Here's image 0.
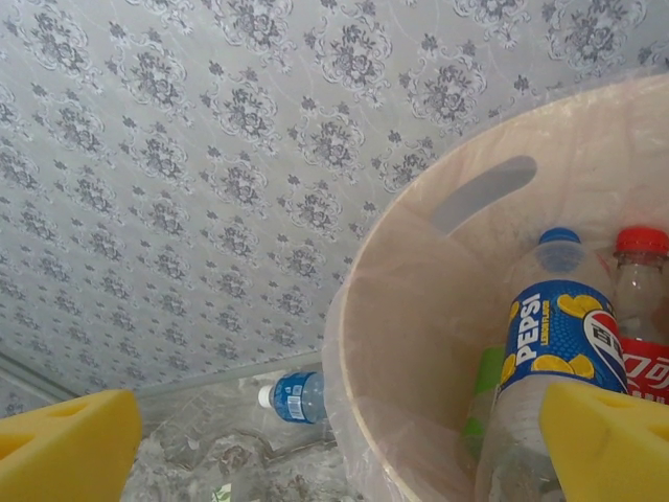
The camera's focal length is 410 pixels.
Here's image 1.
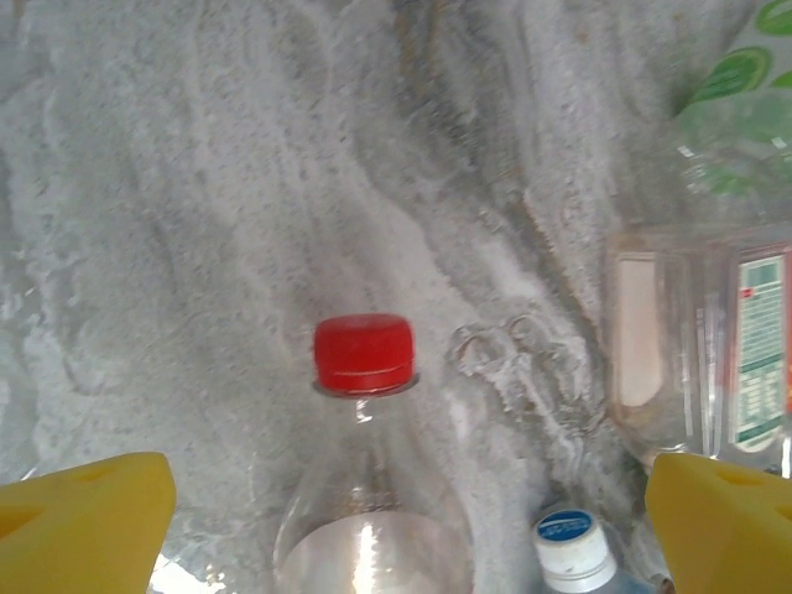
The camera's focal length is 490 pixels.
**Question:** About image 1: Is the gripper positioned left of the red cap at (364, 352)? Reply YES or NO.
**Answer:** NO

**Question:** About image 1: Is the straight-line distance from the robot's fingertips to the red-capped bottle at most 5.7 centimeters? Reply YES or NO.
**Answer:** NO

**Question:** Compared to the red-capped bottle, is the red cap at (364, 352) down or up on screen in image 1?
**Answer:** up

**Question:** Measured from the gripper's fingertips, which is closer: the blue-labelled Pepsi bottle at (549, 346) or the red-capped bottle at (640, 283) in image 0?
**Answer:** the blue-labelled Pepsi bottle

